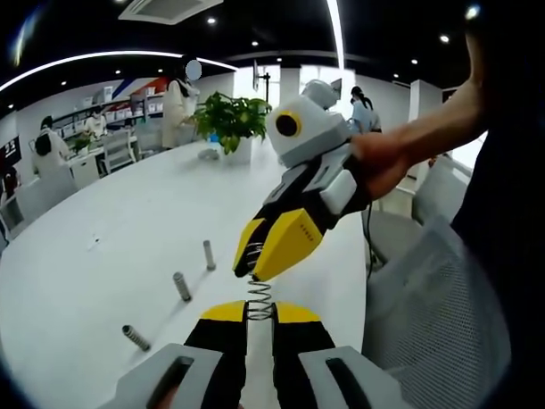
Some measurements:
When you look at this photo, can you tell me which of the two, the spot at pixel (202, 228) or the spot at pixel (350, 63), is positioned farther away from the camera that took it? the spot at pixel (350, 63)
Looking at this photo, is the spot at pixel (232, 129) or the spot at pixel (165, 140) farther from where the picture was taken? the spot at pixel (165, 140)
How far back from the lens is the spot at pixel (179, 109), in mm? 1209 millimeters
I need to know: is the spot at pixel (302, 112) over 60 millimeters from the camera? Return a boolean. true
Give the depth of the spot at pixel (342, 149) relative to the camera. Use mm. 153 millimeters
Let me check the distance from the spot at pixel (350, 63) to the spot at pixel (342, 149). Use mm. 5839 millimeters
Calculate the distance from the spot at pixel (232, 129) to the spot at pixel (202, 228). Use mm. 480 millimeters
